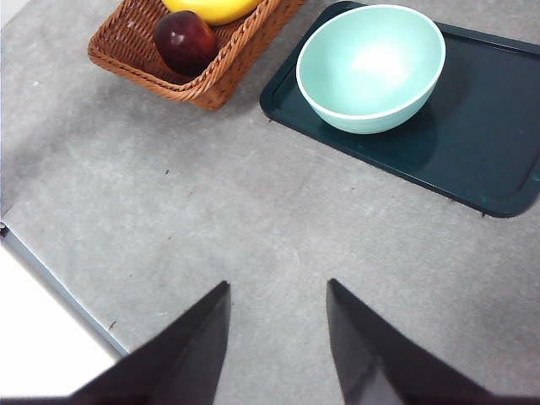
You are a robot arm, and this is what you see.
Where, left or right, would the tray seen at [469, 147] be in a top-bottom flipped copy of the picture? Right.
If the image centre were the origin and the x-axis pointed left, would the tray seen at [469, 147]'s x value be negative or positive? Negative.
